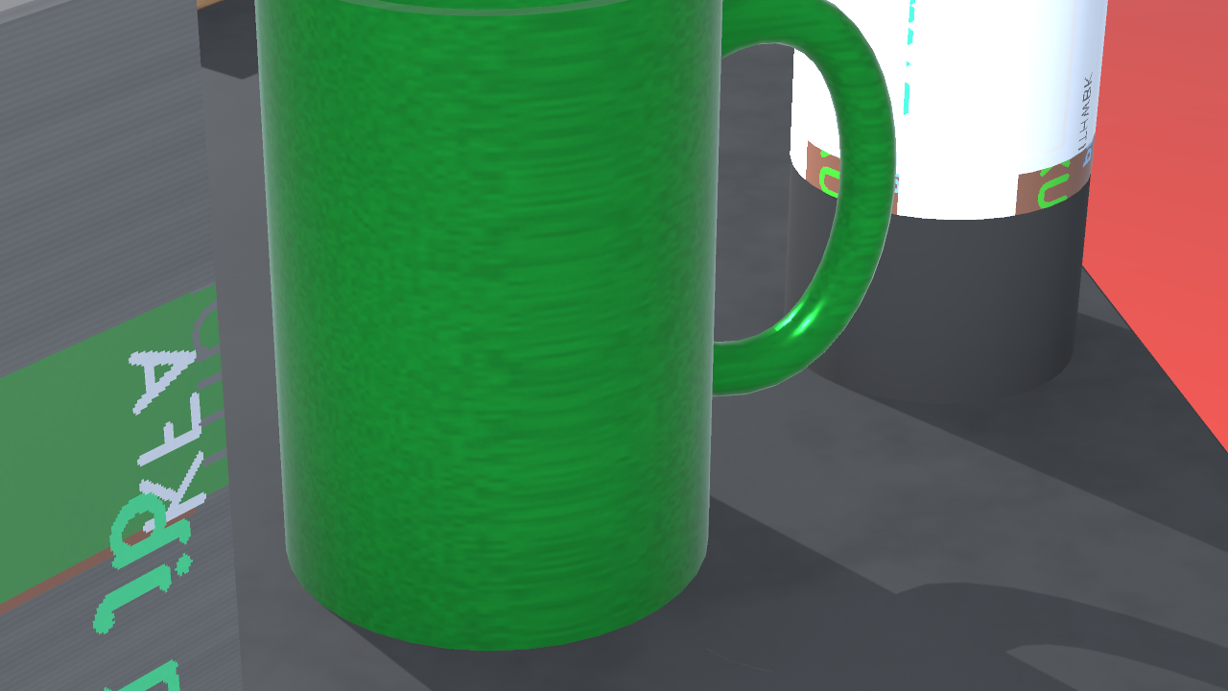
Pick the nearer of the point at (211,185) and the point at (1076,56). point at (1076,56)
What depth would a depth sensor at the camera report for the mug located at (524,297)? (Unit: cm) 42.5
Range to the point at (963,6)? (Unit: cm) 49.6
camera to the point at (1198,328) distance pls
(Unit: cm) 261.0
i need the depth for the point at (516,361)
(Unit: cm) 43.0
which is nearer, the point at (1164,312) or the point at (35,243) point at (35,243)
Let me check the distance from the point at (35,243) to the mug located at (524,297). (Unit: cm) 17.7
